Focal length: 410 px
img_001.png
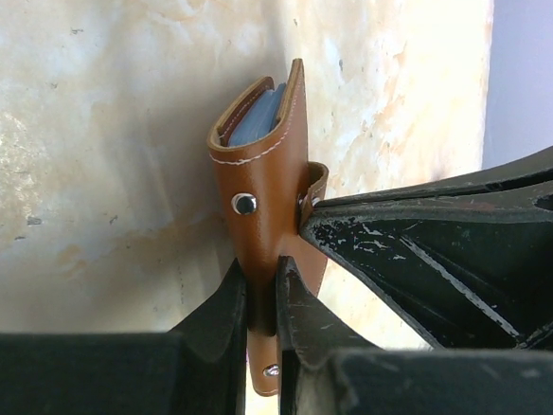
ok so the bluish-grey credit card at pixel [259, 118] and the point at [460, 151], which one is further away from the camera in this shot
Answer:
point at [460, 151]
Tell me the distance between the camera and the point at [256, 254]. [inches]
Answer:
4.6
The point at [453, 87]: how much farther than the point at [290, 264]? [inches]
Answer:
10.0
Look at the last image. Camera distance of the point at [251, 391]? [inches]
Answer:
7.3
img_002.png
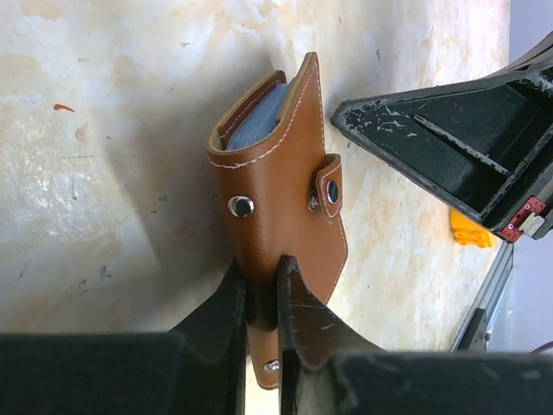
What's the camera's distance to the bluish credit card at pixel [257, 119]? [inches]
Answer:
4.8
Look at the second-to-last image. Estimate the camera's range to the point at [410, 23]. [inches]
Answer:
11.1
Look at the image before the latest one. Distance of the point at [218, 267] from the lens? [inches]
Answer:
6.2
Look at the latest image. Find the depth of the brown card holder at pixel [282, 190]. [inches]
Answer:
4.8
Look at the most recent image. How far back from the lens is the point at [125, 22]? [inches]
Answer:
4.4
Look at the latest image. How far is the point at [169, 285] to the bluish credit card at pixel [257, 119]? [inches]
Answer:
2.4
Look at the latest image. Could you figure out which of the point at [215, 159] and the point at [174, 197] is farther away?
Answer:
point at [174, 197]
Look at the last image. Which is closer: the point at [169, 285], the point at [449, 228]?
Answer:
point at [169, 285]
